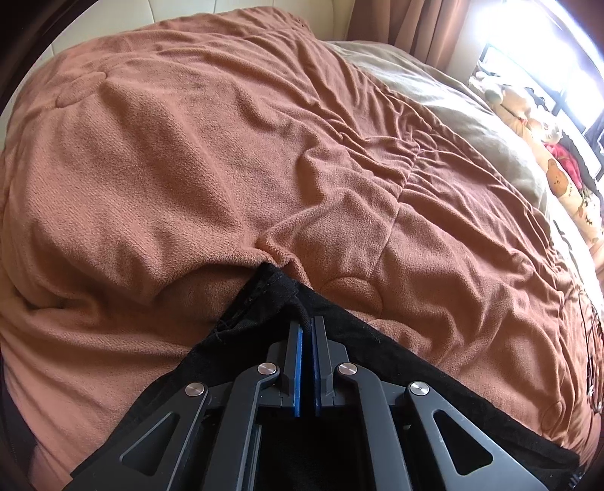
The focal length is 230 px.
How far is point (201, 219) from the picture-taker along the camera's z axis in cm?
13.8

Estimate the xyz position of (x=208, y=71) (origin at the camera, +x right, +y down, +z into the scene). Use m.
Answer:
(-0.086, -0.173, 0.147)

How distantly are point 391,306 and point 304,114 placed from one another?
22.4 centimetres

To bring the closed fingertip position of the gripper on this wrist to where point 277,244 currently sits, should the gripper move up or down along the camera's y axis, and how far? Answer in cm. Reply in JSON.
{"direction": "up", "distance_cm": 4.7}

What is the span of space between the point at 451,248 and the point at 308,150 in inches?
6.71

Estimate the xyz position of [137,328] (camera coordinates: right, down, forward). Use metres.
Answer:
(-0.115, 0.047, 0.128)

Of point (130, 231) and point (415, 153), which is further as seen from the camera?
point (415, 153)

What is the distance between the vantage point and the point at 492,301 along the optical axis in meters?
0.170

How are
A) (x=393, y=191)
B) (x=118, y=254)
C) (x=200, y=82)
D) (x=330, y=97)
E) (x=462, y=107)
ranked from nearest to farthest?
(x=118, y=254) < (x=200, y=82) < (x=393, y=191) < (x=330, y=97) < (x=462, y=107)

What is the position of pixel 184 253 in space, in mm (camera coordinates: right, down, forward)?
(-69, -4, 124)

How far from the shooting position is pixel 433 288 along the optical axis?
17.2 centimetres

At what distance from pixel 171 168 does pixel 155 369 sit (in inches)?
5.36

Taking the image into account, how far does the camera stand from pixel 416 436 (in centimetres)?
4.6

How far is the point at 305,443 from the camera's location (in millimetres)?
106

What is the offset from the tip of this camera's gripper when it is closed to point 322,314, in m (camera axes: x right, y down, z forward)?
(0.012, -0.004, 0.003)

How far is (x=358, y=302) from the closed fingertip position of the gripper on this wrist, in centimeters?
6.1

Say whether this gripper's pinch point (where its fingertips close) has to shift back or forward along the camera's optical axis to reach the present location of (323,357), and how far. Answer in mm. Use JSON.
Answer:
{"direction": "back", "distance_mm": 46}

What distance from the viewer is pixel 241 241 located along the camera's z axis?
0.145 m

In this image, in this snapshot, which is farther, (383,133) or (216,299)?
(383,133)

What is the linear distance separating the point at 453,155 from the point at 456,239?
0.671 feet

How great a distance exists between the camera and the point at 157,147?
0.392 feet

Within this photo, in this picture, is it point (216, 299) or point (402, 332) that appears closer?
point (216, 299)

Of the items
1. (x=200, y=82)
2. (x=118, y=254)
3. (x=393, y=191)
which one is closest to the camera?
(x=118, y=254)

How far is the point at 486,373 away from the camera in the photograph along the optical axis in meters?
0.150

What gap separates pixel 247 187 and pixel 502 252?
31.2 centimetres

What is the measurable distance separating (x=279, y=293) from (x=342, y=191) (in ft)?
0.356

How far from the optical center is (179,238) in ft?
0.413
